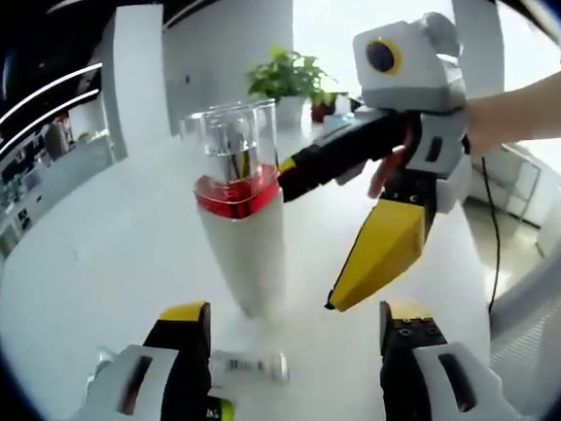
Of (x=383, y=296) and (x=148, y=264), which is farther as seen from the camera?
(x=148, y=264)

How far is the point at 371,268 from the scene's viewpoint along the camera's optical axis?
7.4 cm

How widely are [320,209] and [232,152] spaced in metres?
0.230

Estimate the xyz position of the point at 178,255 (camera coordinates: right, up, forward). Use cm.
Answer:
(-13.0, -5.6, 23.5)

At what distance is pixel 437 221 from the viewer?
10.12 inches

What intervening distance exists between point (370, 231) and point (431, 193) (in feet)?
0.122

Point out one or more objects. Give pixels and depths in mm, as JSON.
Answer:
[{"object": "pump bottle", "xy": [241, 220], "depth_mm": 92}]

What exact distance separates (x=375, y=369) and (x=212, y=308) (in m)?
0.156

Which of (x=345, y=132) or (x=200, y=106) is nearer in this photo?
(x=345, y=132)

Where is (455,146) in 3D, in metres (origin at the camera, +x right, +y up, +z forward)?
(0.092, 0.035, 0.076)

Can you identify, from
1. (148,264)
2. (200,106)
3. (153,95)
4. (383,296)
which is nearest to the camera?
(383,296)

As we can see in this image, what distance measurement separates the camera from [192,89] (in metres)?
2.408

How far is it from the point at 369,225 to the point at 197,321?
0.309ft

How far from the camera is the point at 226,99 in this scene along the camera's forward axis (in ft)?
7.841

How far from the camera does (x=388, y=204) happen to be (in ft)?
0.278

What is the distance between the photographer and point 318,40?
1.623m

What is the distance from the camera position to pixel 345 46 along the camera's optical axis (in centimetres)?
155.5

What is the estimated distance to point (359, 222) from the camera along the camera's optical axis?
0.889ft
